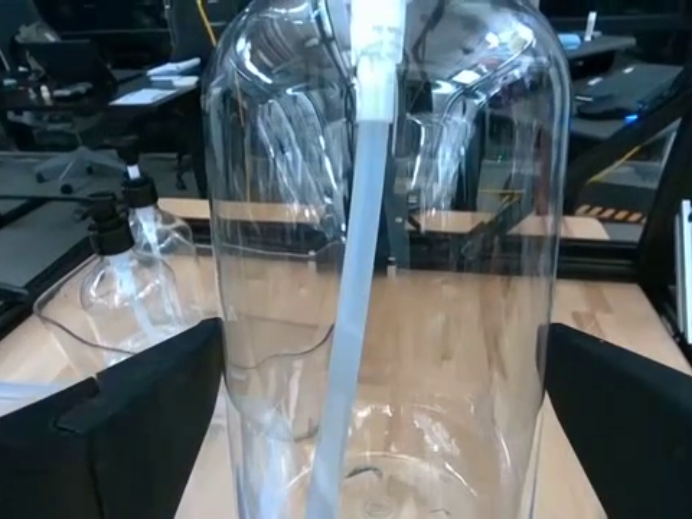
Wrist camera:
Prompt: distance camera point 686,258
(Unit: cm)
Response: I'd estimate 49.3 cm.

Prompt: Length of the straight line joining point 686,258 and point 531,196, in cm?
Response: About 51.2 cm, straight-line.

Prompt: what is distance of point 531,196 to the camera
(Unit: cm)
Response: It's about 9.6 cm away.

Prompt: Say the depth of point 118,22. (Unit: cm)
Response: Estimated at 304.7 cm.

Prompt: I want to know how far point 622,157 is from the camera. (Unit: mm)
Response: It's about 493 mm away.

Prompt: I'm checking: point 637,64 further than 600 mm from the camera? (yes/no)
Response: Yes.

